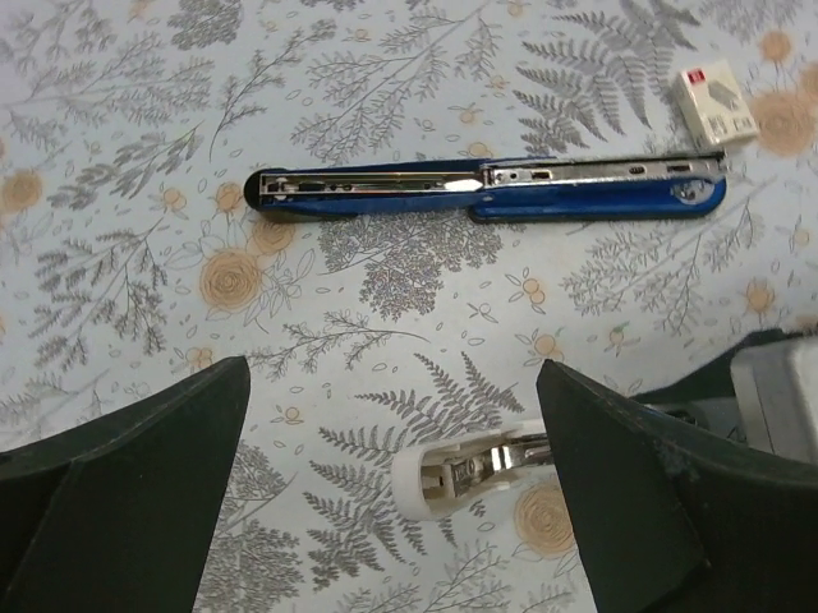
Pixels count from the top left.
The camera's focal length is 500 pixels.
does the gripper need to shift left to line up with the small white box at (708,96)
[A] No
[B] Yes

A

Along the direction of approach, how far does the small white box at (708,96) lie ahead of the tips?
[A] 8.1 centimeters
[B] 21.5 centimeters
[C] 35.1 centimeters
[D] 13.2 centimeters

B

